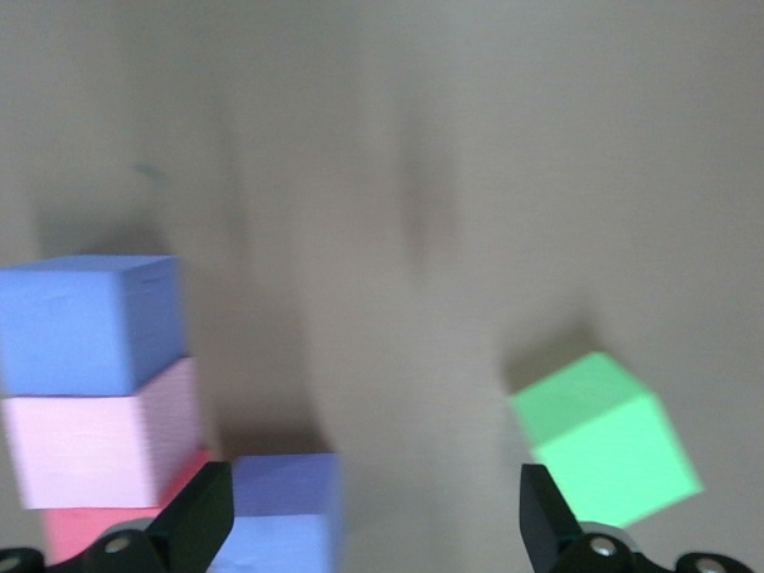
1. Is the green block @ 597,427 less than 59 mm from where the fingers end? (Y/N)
N
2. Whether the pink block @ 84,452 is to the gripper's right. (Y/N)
N
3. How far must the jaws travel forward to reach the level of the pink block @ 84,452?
The along-axis distance from the fingertips to the pink block @ 84,452 works out to 0.069 m.
